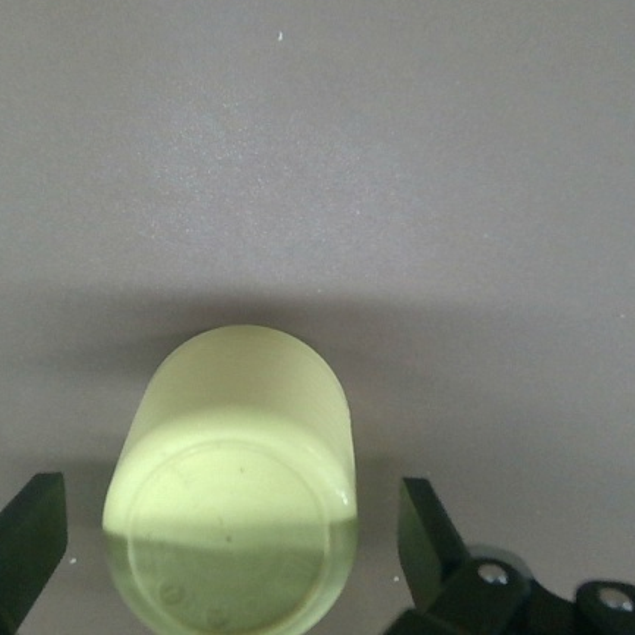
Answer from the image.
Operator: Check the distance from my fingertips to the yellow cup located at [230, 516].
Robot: around 0.05 metres
